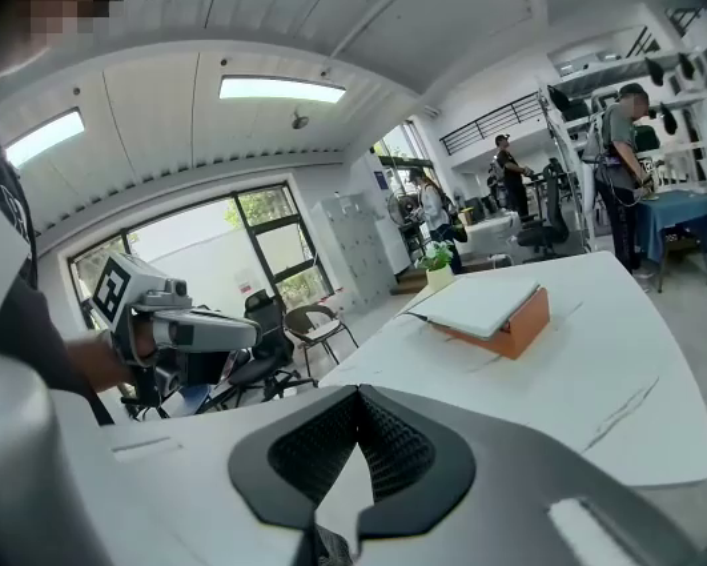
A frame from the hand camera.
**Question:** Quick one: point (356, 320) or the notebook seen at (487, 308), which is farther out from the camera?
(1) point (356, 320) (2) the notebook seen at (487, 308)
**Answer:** (1) point (356, 320)

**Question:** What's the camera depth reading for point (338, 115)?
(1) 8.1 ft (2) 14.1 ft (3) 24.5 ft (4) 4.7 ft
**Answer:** (1) 8.1 ft

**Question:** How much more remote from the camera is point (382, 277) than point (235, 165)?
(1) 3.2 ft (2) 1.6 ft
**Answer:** (1) 3.2 ft

